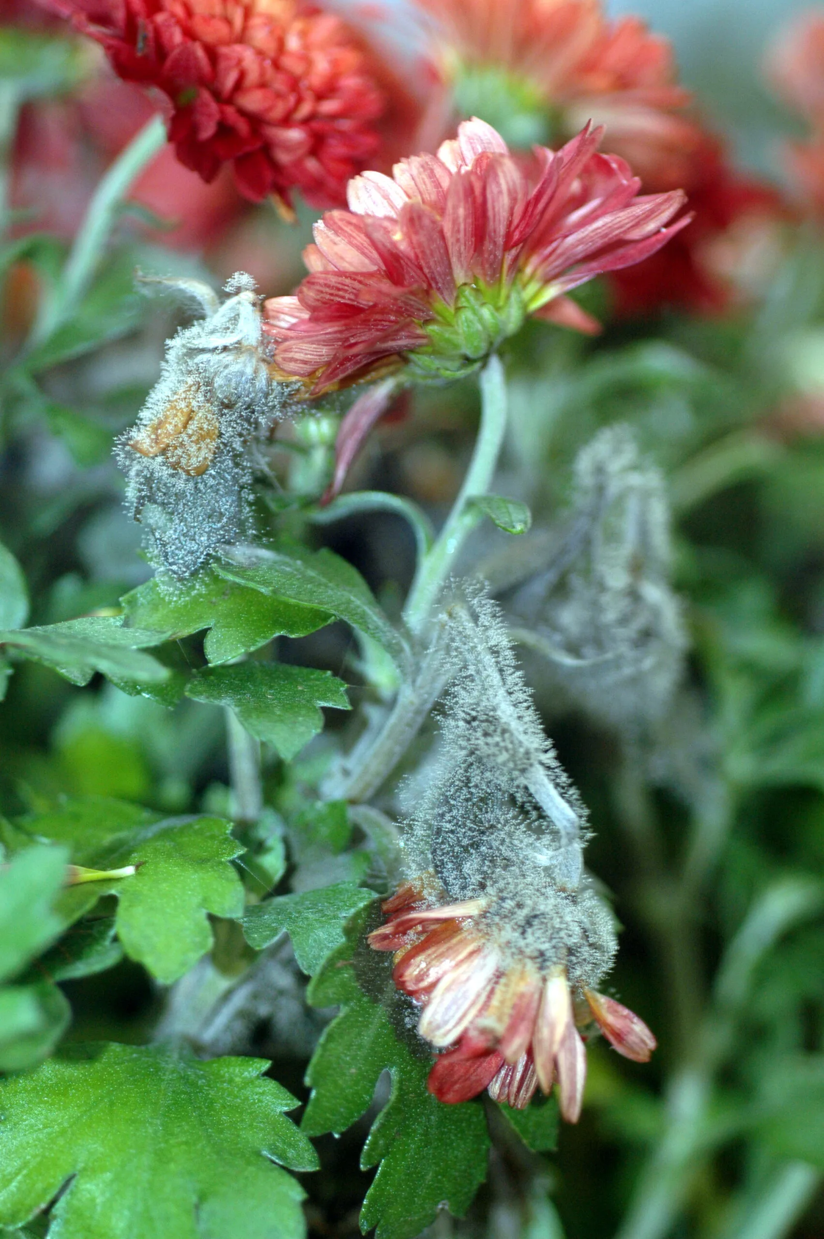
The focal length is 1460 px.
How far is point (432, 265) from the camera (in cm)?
14.1
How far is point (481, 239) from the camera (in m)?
0.142
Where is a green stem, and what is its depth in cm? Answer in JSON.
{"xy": [461, 506], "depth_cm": 16.1}
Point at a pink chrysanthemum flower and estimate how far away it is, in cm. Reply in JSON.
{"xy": [461, 257], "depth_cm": 14.2}
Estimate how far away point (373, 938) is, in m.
0.140
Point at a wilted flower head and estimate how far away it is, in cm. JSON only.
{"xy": [499, 894], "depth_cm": 13.9}
